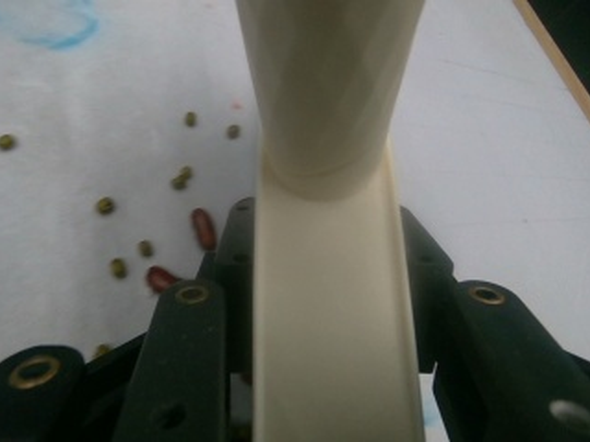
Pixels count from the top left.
What's the distance from my viewpoint to the point at (45,190)? Use a full sentence. Measured from the camera, the point at (45,190) is 11.7 centimetres away.
How much distance separates the camera from the point at (15,153)? Use a full sentence. The point at (15,153) lies at roughly 11.8 centimetres from the camera.
Compute the depth of the point at (144,221) in camera coordinates. Use a full sentence. From where the picture was taken, the point at (144,221) is about 12.7 centimetres away.
Hey, which is nearer the camera, the point at (242,279) or the point at (533,118)? Use a full sentence. Measured from the camera, the closer of the point at (242,279) and the point at (533,118) is the point at (242,279).
Compute the norm of the vector from the point at (45,190) to the point at (144,221). Use a full sentence. The point at (45,190) and the point at (144,221) are 3.0 centimetres apart.
how far away is the point at (432,113) from the camera in this shot
Use a full sentence. The point at (432,113) lies at roughly 23.3 centimetres from the camera.
Tell me the distance between the camera and the point at (98,83). Use a full sentence. In this image, the depth of the point at (98,83) is roughly 14.2 centimetres.
